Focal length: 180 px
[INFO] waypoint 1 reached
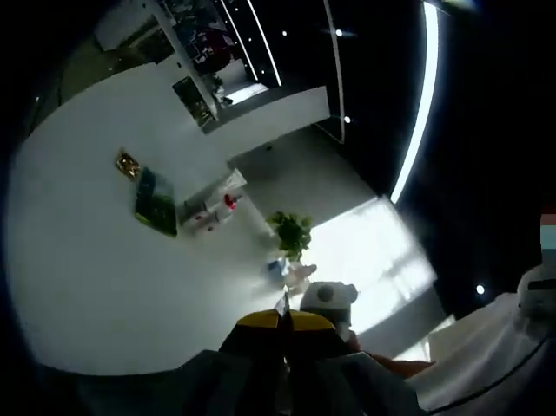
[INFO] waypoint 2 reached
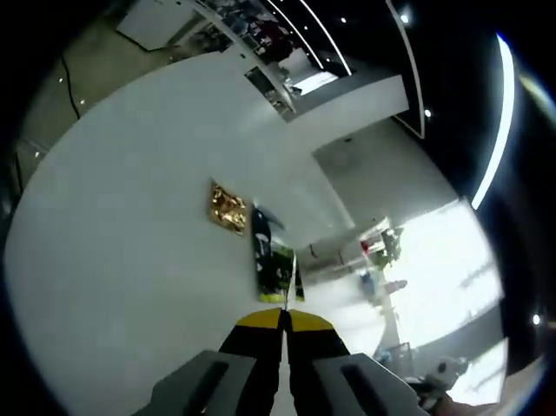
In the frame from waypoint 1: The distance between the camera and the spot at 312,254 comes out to 267 centimeters.
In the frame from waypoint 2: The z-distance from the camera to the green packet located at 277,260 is 28 centimeters.
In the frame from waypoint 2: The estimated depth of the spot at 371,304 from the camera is 102 centimeters.
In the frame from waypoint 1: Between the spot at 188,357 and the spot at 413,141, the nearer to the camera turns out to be the spot at 188,357.
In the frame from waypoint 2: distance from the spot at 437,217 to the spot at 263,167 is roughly 278 centimeters
